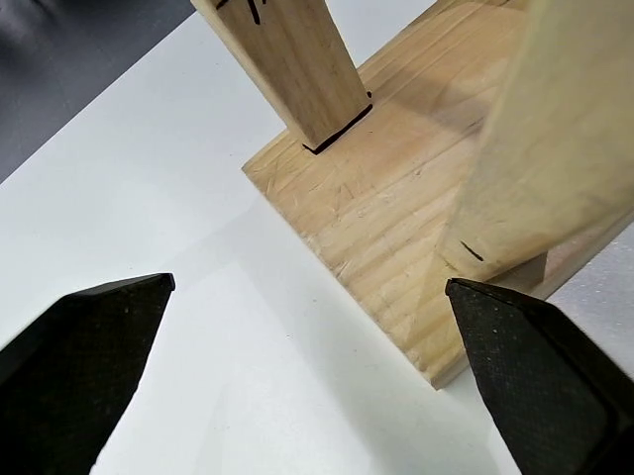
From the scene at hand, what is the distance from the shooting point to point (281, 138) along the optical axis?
195 mm

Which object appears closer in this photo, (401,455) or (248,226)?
(401,455)

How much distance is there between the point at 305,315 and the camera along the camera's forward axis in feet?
0.477

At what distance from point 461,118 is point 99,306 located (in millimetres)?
163

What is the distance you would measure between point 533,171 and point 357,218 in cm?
8.7

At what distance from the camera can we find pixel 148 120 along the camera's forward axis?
0.905 ft

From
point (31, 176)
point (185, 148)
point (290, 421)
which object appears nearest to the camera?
point (290, 421)

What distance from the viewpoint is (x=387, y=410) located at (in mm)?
118

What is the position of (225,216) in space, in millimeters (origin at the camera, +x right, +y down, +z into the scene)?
(-59, -28, 193)

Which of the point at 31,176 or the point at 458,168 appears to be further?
the point at 31,176

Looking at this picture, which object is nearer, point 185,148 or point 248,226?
point 248,226

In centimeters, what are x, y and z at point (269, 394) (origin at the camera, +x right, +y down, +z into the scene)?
(-2.1, 6.2, 13.7)

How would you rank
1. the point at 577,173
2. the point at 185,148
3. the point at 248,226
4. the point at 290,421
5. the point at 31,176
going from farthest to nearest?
1. the point at 31,176
2. the point at 185,148
3. the point at 248,226
4. the point at 290,421
5. the point at 577,173

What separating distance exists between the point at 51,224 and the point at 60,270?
63 mm

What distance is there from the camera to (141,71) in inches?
12.76

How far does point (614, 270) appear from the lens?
0.110 metres

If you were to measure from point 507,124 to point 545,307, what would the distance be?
0.129 feet

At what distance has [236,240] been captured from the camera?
18.1cm

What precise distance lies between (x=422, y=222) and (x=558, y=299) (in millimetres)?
57

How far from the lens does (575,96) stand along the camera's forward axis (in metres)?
0.048

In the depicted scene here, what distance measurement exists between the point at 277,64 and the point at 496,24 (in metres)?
0.129

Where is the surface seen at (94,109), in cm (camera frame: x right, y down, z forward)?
(-24.1, -16.3, 32.6)

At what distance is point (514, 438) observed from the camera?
2.58 inches
